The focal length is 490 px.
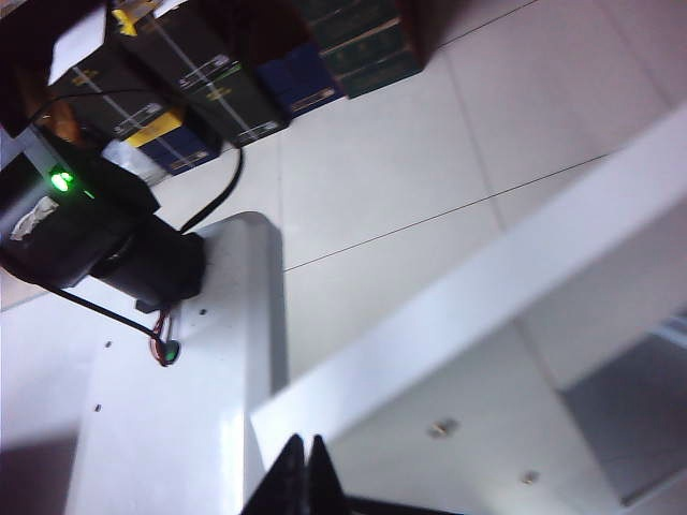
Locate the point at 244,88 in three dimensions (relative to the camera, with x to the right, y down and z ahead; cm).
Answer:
(-27.7, -43.9, 128.4)

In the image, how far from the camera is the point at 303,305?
1159 mm

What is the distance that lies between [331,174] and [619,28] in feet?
2.444

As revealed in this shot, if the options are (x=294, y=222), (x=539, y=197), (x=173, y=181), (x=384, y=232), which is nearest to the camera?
(x=539, y=197)

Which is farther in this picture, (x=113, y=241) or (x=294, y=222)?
(x=294, y=222)

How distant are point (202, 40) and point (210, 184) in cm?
48.3

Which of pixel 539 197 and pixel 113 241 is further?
pixel 539 197

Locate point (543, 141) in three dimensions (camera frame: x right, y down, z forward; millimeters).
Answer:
(418, -247, 1056)

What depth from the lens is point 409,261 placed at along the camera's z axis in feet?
3.534

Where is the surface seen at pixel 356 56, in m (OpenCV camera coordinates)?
(0.018, -0.506, 1.241)

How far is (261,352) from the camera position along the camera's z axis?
32.5cm

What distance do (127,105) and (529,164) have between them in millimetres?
1039

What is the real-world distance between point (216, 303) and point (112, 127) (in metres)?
1.227

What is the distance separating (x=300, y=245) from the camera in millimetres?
1248

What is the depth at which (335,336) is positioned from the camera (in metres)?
1.081

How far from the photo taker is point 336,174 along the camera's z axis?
1.292 metres

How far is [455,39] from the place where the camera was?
1314 millimetres

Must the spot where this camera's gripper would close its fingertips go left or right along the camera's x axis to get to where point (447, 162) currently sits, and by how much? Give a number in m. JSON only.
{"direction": "right", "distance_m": 0.237}

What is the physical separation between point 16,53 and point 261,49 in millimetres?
778

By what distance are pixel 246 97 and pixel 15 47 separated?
744 mm

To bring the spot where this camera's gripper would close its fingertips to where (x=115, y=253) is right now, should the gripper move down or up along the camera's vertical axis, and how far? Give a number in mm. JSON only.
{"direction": "up", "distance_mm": 39}

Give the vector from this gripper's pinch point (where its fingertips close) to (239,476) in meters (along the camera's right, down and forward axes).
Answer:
(-0.058, 0.099, 0.205)

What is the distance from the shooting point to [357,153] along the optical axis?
1289mm

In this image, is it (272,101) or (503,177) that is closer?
(503,177)

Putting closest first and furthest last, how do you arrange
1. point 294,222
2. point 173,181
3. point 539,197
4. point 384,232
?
point 539,197
point 384,232
point 294,222
point 173,181

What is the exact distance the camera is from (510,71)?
3.867ft

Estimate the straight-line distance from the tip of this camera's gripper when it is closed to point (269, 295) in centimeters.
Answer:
25.0
